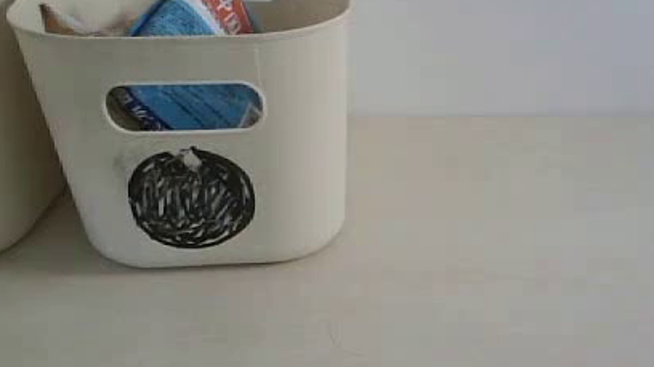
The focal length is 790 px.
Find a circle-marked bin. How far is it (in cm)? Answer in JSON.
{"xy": [281, 169], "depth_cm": 43.5}
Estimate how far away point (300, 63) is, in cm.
40.2
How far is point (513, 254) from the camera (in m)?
0.494
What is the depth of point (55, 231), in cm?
50.7
